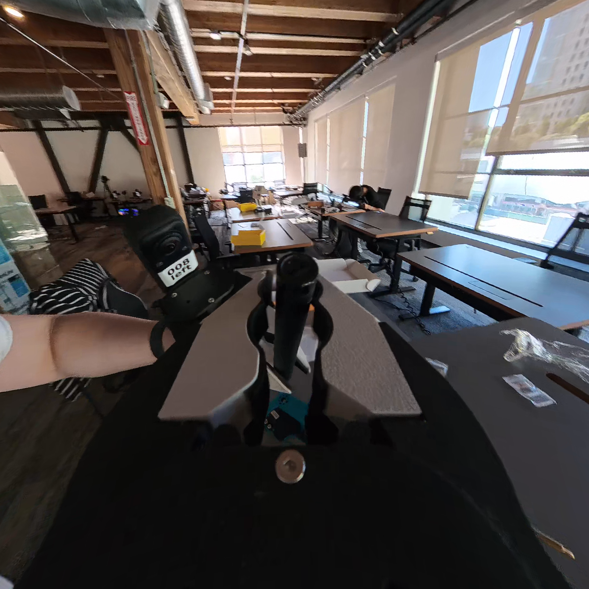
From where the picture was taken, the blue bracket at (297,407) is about 38 centimeters away.
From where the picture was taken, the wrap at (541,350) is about 49 centimeters away.
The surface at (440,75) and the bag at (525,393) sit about 528 centimeters from each other.
